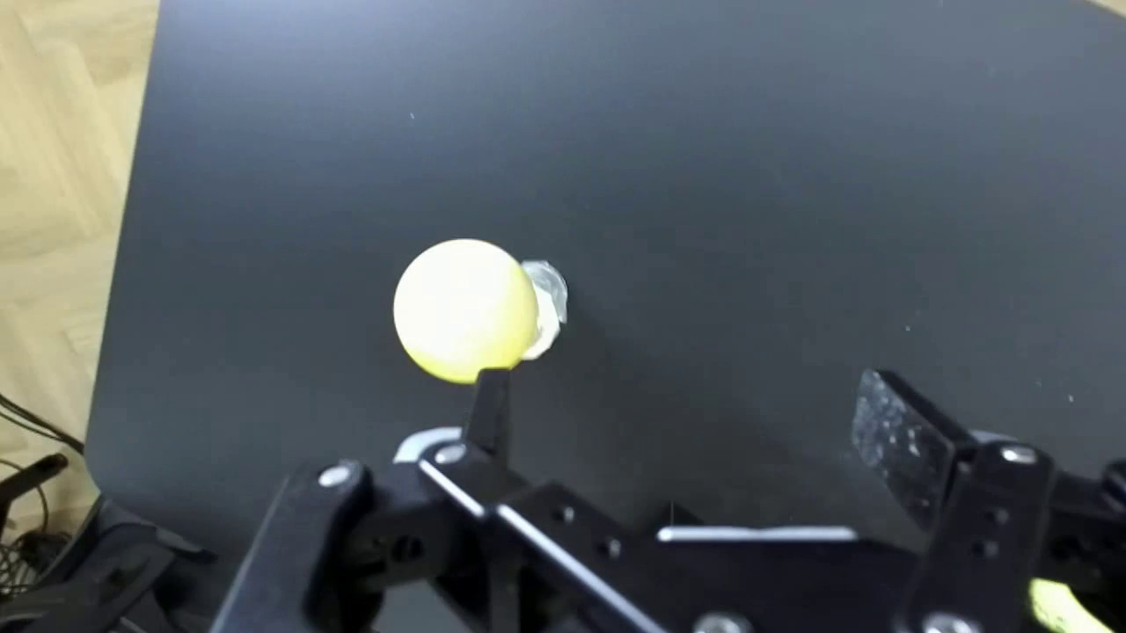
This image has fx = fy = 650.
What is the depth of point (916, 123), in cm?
40.5
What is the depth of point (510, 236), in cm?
47.3
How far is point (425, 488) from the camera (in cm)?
11.0
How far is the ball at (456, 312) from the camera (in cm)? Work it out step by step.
Physical size ≈ 7.3 cm
Edges: (397, 335), (531, 284)
Size in the image = √((531 - 397)² + (335 - 284)²) = 143 px
Depth = focal length · physical size / size in the image = 650 · 7.3 / 143 = 33.2 cm
